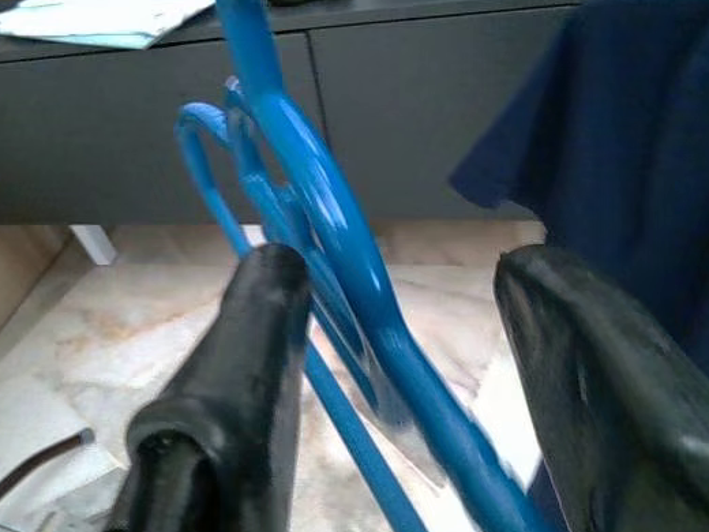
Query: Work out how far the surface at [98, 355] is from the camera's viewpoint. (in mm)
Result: ~1126 mm
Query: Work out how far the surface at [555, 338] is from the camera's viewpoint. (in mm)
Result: ~79 mm
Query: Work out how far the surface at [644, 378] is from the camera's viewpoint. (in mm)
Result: ~64 mm
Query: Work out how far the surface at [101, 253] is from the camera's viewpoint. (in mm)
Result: ~1295 mm
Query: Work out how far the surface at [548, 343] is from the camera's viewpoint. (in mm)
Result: ~82 mm
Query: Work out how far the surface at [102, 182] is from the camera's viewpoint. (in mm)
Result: ~893 mm
